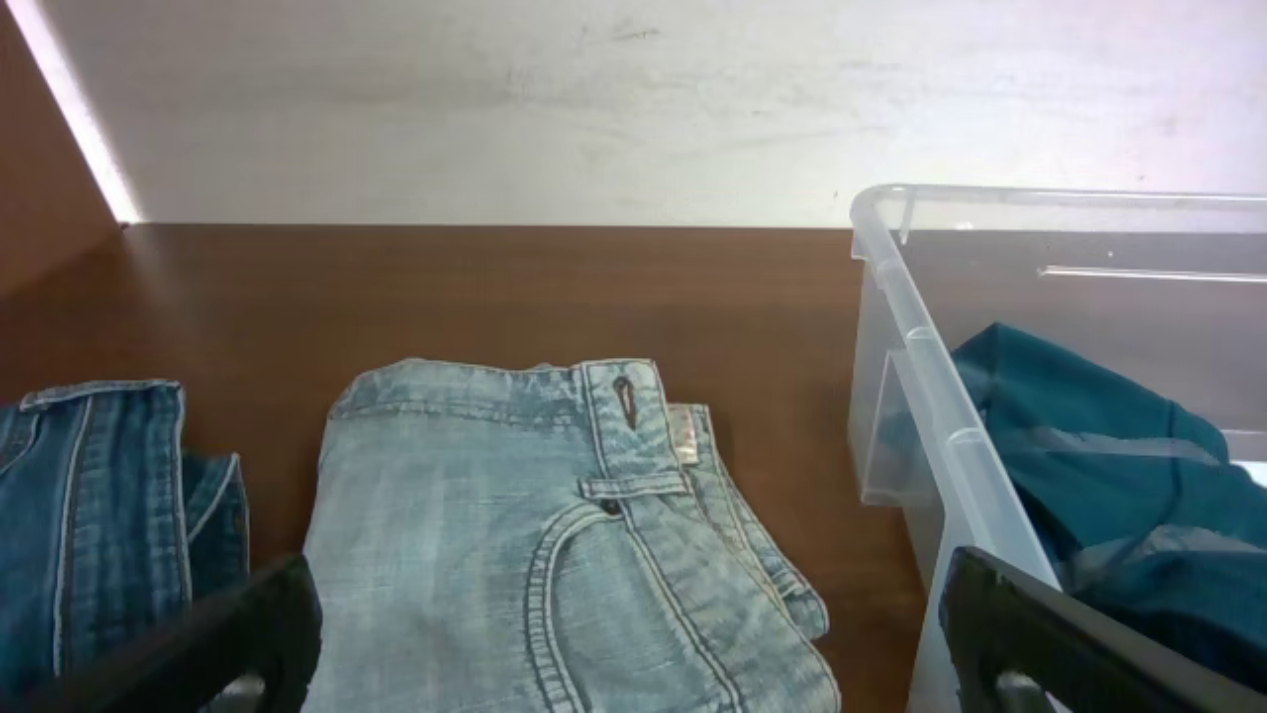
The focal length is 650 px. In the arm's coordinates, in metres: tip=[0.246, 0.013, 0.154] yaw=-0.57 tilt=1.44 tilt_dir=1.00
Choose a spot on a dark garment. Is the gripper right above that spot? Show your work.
Dark garment: at (1145, 511)
Spot straight below the gripper: below the image
Gap right in the image ~ 0.179 m
Gap up in the image ~ 0.096 m
Image right, in the arm's axes = (cos(yaw), sin(yaw)) = (cos(-0.57), sin(-0.57)) = (0.842, -0.540)
Image up, in the arm's axes = (-sin(yaw), cos(yaw)) = (0.540, 0.842)
Move = gap right * image right + gap up * image up = 0.179 * (0.842, -0.540) + 0.096 * (0.540, 0.842) = (0.203, -0.016) m
New position = tip + move = (0.246, 0.013) + (0.203, -0.016) = (0.449, -0.003) m
Distance to move = sqrt(0.203**2 + (-0.016)**2) = 0.204 m
Lined up (within 0.02 m)? 0.204 >= 0.02, so no
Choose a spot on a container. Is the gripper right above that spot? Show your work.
Container: at (1123, 274)
Spot straight below the gripper: below the image
Gap right in the image ~ 0.244 m
Gap up in the image ~ 0.229 m
Image right, in the arm's axes = (cos(yaw), sin(yaw)) = (cos(-0.57), sin(-0.57)) = (0.842, -0.540)
Image up, in the arm's axes = (-sin(yaw), cos(yaw)) = (0.540, 0.842)
Move = gap right * image right + gap up * image up = 0.244 * (0.842, -0.540) + 0.229 * (0.540, 0.842) = (0.329, 0.061) m
New position = tip + move = (0.246, 0.013) + (0.329, 0.061) = (0.575, 0.074) m
Distance to move = sqrt(0.329**2 + 0.061**2) = 0.335 m
Lined up (within 0.02 m)? 0.335 >= 0.02, so no
